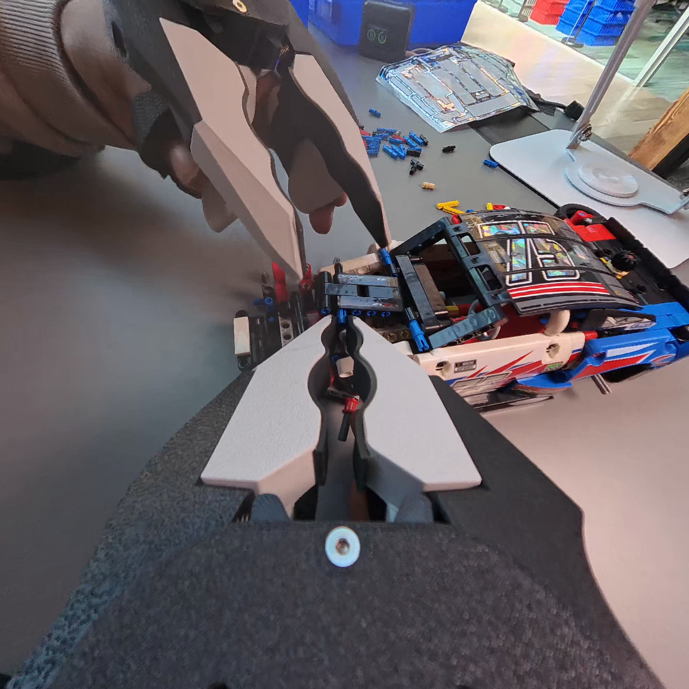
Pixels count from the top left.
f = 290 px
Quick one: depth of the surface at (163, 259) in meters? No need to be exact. 0.22 m
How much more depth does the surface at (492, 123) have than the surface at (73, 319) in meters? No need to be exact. 0.20 m
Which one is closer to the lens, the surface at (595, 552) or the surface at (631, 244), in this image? the surface at (595, 552)
